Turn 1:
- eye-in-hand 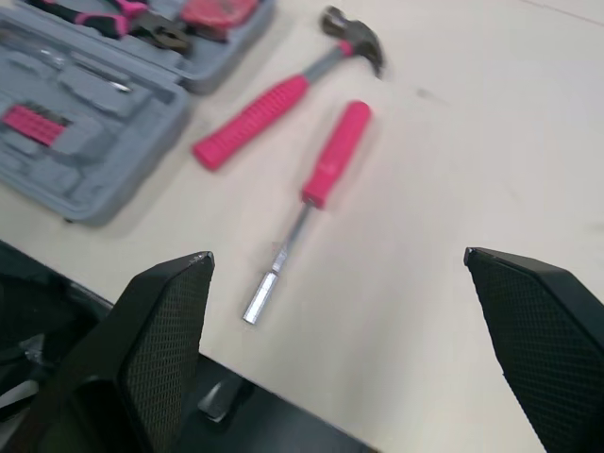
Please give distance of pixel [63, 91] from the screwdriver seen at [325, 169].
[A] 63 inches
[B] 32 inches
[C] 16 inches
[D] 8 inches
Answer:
[D] 8 inches
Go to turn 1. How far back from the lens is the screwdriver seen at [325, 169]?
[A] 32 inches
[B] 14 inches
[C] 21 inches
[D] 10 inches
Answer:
[D] 10 inches
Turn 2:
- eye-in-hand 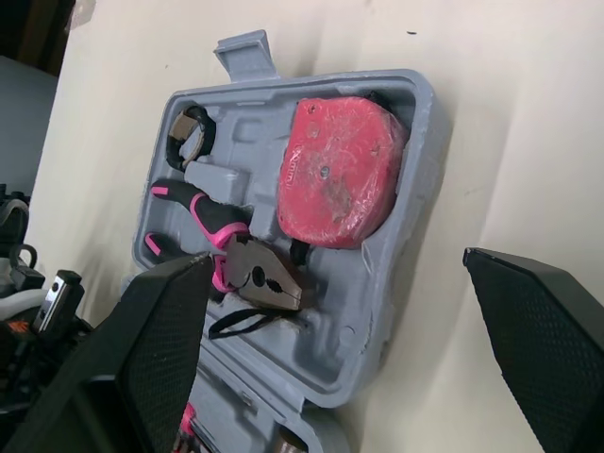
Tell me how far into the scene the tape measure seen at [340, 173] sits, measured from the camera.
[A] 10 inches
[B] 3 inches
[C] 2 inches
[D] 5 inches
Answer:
[D] 5 inches
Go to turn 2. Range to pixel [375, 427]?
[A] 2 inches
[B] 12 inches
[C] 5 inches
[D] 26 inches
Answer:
[C] 5 inches
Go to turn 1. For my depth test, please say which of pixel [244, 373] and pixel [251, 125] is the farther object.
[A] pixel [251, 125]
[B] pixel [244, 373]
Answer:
[A] pixel [251, 125]
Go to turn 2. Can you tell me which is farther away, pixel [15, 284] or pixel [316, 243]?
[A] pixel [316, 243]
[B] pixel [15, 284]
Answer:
[B] pixel [15, 284]
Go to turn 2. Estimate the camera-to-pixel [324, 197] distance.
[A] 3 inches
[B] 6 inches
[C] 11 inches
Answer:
[B] 6 inches
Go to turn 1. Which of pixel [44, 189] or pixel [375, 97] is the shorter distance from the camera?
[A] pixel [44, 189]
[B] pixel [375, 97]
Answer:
[A] pixel [44, 189]
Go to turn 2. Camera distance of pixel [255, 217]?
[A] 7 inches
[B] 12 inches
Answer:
[A] 7 inches
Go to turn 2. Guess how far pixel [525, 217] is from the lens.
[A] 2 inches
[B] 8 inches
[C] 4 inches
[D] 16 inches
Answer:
[C] 4 inches
